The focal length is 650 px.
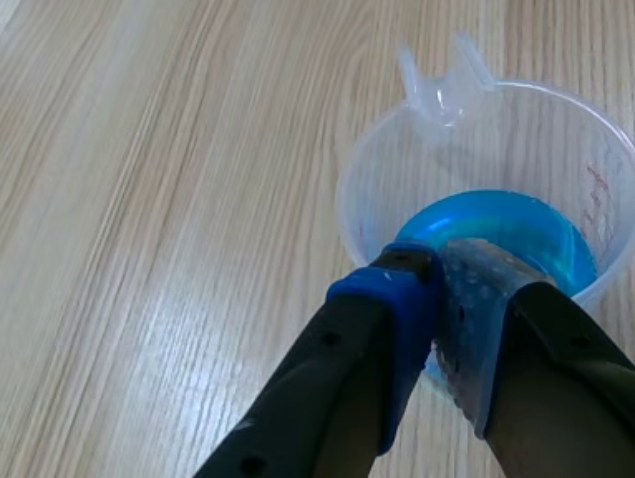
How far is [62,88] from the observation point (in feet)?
1.336

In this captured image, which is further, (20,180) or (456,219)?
(20,180)

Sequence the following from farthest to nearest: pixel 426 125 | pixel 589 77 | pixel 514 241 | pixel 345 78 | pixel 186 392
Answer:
pixel 345 78
pixel 589 77
pixel 186 392
pixel 514 241
pixel 426 125

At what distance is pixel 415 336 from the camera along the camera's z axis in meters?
0.116

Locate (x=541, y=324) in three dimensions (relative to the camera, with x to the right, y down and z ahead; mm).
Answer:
(33, 12, 92)

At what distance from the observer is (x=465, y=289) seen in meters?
0.116

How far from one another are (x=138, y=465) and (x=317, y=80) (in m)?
0.217

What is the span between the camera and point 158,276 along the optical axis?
31.2 cm

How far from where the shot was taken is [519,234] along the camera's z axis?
24.7cm

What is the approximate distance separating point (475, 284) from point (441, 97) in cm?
12.9

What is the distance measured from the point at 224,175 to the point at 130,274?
68 mm

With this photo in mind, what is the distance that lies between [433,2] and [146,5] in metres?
0.185

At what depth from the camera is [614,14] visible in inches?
13.64

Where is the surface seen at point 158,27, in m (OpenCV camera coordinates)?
(-0.098, -0.131, 0.422)

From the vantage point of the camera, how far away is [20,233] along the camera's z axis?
1.137 feet

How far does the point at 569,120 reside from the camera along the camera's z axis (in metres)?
0.208

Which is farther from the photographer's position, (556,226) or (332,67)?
(332,67)

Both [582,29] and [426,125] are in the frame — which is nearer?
[426,125]

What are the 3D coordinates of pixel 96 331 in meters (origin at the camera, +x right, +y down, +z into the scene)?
(-0.099, 0.042, 0.302)

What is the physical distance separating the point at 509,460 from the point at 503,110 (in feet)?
0.489

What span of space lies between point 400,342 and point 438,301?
21mm

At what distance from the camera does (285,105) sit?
1.176 ft

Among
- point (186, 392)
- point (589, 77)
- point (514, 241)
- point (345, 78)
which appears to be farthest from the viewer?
point (345, 78)
